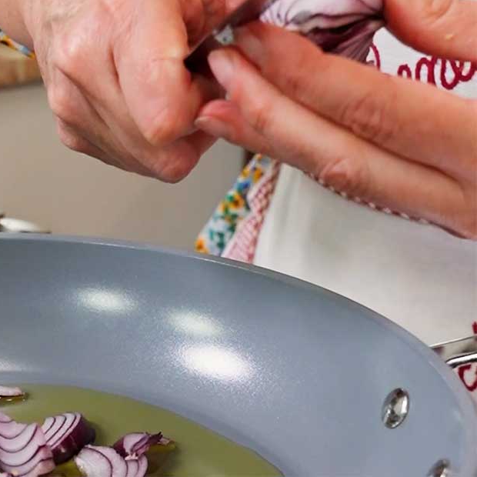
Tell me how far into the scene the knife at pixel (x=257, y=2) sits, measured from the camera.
approximately 28.1 in
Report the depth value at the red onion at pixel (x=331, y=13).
approximately 28.8 in
